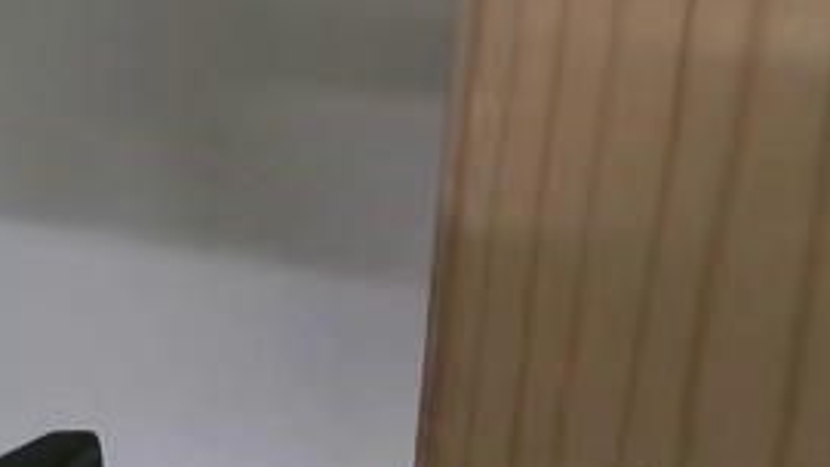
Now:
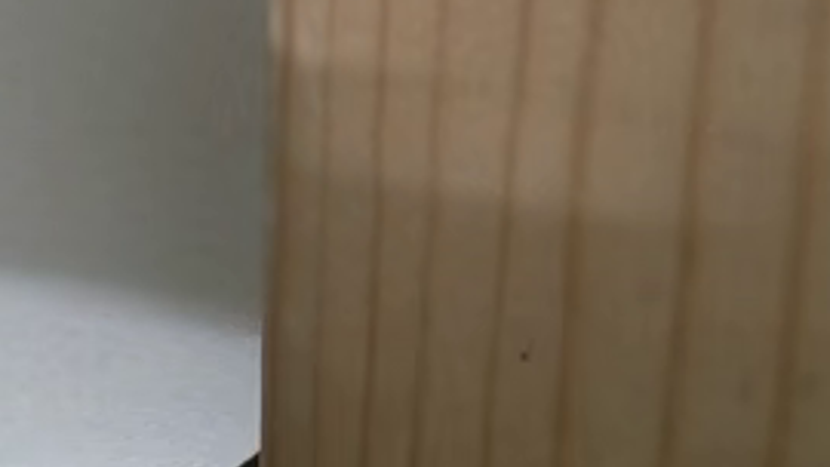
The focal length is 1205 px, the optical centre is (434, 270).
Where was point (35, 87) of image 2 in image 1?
out of view
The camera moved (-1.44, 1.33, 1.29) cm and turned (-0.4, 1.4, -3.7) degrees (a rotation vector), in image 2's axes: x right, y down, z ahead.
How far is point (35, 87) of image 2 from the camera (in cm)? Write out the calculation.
In image 1: out of view, so can't triangulate
Depth by eye ≈ 13.5 cm
